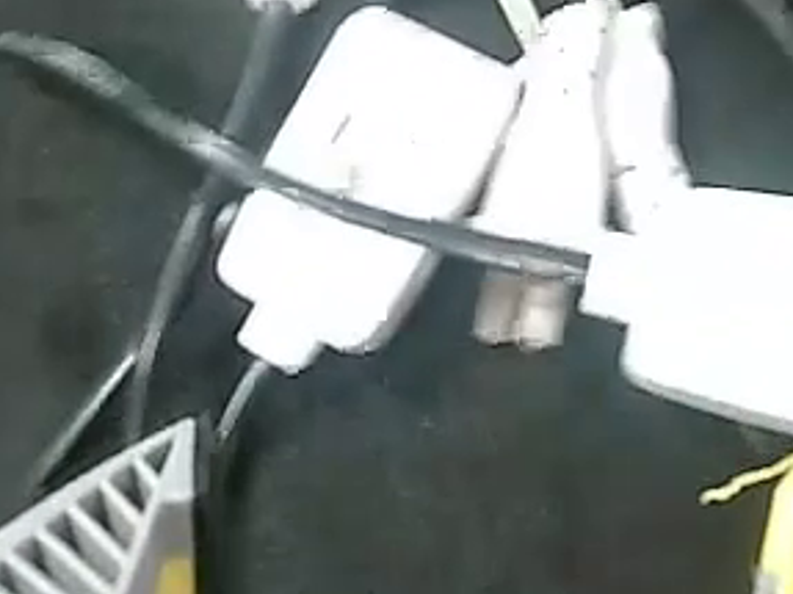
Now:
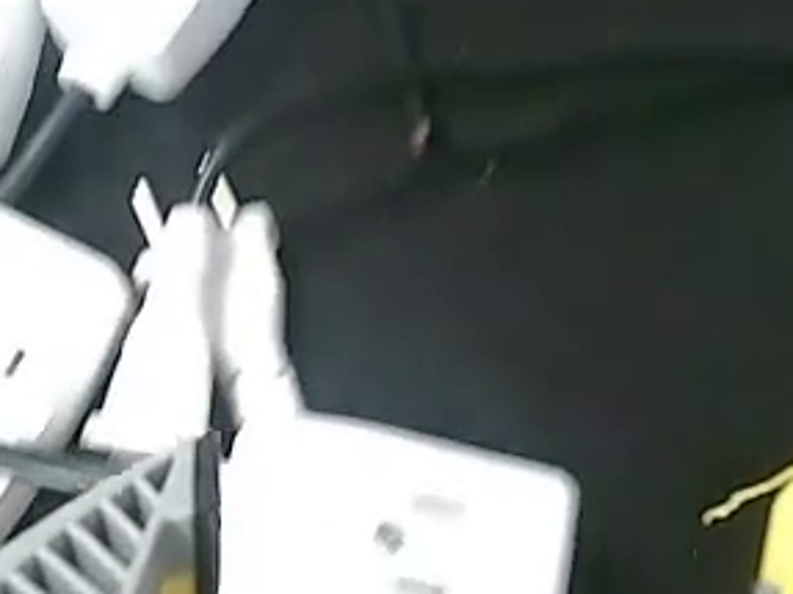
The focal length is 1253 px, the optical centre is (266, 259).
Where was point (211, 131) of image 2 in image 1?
out of view
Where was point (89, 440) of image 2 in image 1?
[481, 232]
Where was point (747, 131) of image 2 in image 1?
out of view
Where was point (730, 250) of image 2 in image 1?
out of view
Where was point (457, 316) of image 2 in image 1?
out of view
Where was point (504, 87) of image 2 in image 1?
out of view
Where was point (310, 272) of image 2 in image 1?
[697, 66]
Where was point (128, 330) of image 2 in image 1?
[514, 124]
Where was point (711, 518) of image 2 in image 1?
out of view
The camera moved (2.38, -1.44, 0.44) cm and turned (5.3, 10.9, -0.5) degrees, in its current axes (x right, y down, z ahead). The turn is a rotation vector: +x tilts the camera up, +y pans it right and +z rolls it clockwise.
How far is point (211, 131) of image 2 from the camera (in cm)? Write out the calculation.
Same point in image 1: out of view, so can't triangulate
Depth: about 23.7 cm
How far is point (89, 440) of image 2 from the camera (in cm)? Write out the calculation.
Same point in image 1: (481, 232)
Lens distortion: small
Without the rotation = (481, 232) rotated by (-5.3, -10.9, 0.5) degrees = (240, 349)
Disparity in x = 240 - 89 = 151 px
Pixels from centre = 240 - 266 = -26 px
Depth = (focal length * move right - pixels from centre * move ahead) / disparity = (1253 * 2.38 - (-26) * 0.44) / 151 = (2982.14 - (-11.44)) / 151 = 2993.58 / 151 = 19.8 cm
